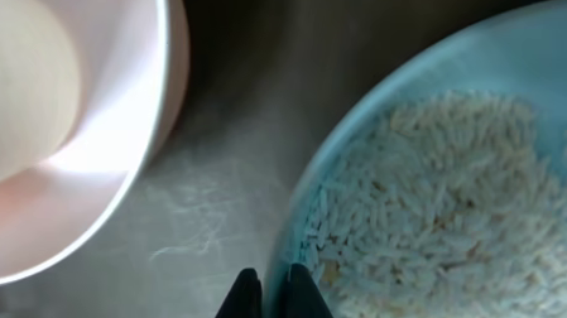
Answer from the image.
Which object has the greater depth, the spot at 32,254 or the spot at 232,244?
The farther one is the spot at 232,244.
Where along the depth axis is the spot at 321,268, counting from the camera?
About 119 millimetres from the camera.
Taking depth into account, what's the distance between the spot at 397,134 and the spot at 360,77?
About 21 millimetres.
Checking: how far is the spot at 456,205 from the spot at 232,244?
My estimate is 71 millimetres.
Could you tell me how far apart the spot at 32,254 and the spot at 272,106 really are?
They're about 79 millimetres apart.
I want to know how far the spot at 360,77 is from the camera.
Depth: 124 millimetres.
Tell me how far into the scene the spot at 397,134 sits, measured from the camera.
It's about 118 millimetres away.
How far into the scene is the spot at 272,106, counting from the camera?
It's about 129 millimetres away.
